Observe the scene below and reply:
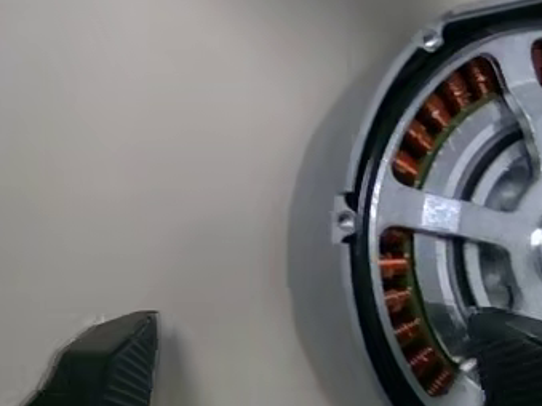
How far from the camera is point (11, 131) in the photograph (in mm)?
109

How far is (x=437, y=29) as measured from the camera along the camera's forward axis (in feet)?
0.388

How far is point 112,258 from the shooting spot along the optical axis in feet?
0.361

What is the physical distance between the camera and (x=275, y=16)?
0.419 feet

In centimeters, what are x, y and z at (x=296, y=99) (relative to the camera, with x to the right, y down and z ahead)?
(0.5, -2.0, 12.5)

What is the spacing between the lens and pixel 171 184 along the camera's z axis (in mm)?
116

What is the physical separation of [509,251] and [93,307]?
0.237 feet

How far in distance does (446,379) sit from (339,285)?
0.085 feet

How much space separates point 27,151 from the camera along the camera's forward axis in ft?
0.359

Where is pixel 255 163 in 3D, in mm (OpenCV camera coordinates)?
(-3, -7, 121)

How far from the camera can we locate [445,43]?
12.0 centimetres

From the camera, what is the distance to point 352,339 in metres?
0.120

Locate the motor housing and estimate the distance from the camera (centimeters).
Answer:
(378, 135), 11.5 centimeters

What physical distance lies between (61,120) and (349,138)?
0.055 meters

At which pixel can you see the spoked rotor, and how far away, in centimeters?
(536, 199), 11.2 centimeters
